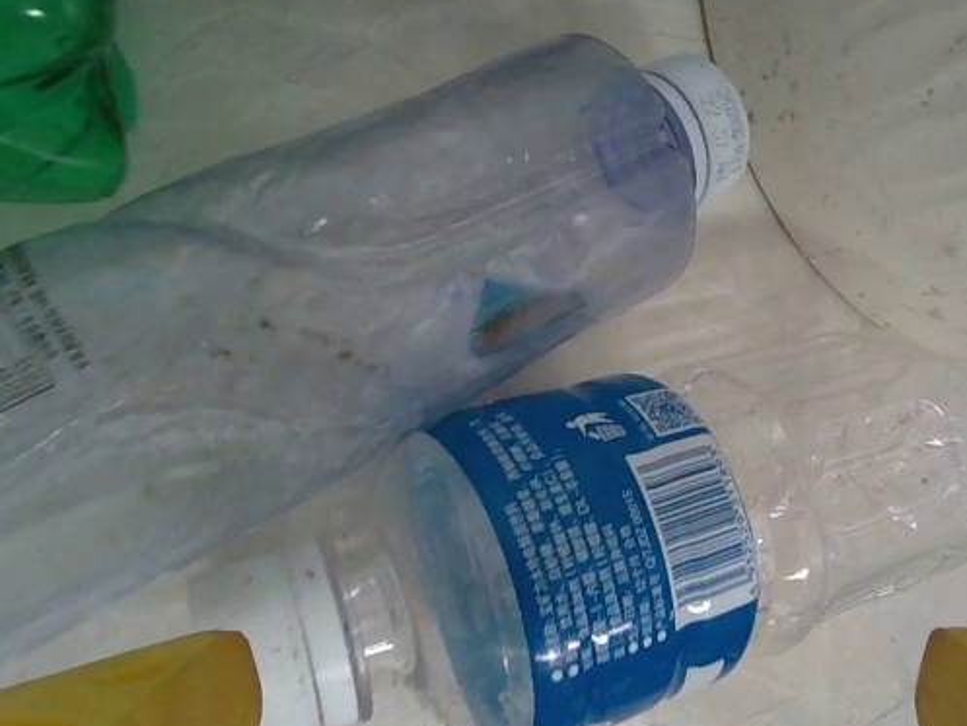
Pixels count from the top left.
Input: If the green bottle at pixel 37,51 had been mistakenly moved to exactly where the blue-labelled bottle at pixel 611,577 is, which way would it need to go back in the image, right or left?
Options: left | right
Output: left
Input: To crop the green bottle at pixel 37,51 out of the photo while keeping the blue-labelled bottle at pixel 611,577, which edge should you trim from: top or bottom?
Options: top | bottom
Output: top
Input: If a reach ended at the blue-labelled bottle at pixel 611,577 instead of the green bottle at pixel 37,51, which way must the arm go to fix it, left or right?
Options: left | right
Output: left
